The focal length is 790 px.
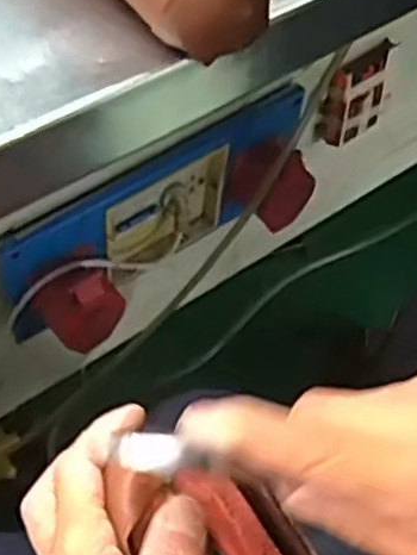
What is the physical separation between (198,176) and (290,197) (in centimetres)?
9.6

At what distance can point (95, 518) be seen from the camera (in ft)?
1.03

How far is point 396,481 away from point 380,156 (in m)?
0.76

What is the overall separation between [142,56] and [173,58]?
0.02m

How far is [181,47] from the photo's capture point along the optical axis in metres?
0.42

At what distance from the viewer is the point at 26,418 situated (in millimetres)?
996

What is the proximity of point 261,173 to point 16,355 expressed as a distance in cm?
31.6

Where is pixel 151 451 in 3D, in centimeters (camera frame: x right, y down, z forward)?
(-2.0, 6.0, 27.0)

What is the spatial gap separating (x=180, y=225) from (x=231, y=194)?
7.3 cm

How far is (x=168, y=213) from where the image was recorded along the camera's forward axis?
0.81 meters

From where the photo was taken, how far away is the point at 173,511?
323 millimetres

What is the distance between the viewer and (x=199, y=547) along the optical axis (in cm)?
31.5

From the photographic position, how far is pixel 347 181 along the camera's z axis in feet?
3.21

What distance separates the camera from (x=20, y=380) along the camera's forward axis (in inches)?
32.14

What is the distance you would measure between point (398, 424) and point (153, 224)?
1.819ft

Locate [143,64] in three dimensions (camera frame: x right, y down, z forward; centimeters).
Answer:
(-3.5, -11.3, 42.3)

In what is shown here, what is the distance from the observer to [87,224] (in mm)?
702

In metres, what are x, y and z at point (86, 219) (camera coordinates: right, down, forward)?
(-0.108, -0.051, 0.697)
